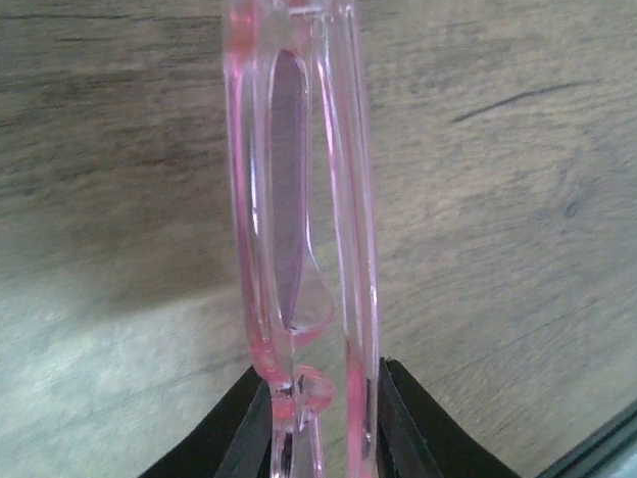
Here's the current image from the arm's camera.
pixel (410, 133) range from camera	0.128 m.
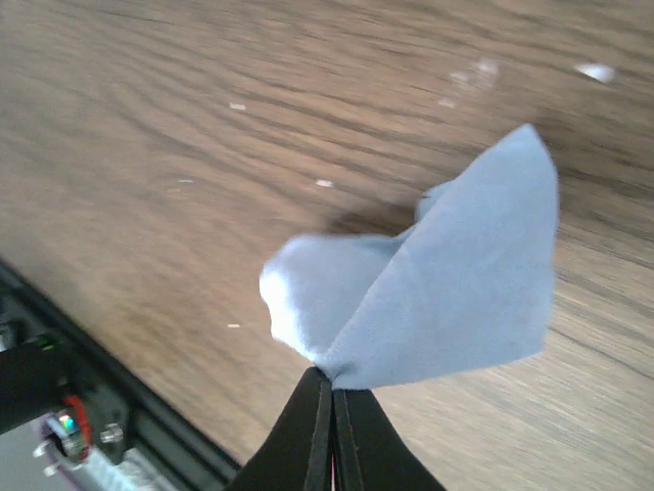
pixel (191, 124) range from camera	0.238 m.
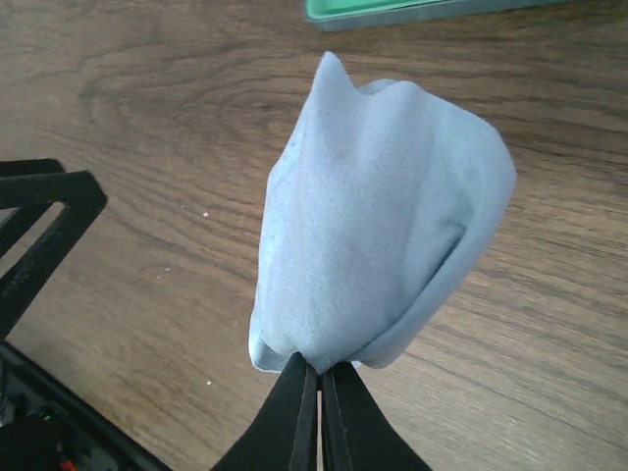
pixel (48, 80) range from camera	0.374 m.
